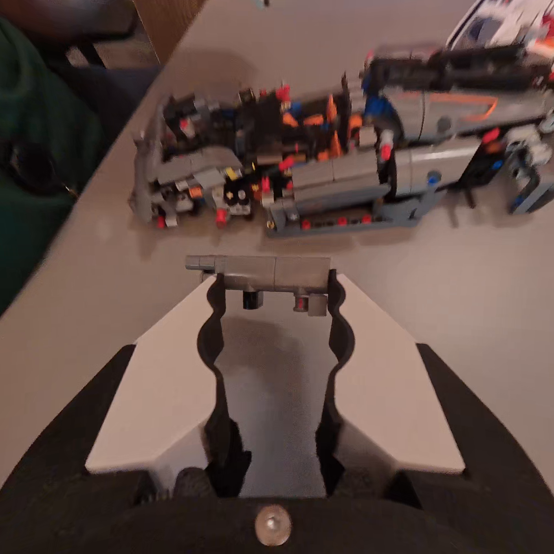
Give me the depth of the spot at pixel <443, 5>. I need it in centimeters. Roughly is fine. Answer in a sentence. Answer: From where the picture was taken, the spot at pixel <443, 5> is about 31 centimeters away.
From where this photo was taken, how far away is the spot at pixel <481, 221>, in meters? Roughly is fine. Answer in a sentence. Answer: Seen from the camera, the spot at pixel <481, 221> lies at a depth of 0.21 meters.
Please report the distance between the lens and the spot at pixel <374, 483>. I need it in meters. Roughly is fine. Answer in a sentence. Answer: The distance from the camera to the spot at pixel <374, 483> is 0.06 meters.
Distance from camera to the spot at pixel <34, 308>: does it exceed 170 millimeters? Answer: yes
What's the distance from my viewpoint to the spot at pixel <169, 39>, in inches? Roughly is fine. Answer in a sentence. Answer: Measured from the camera, the spot at pixel <169, 39> is 26 inches away.
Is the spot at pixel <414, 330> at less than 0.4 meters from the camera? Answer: yes
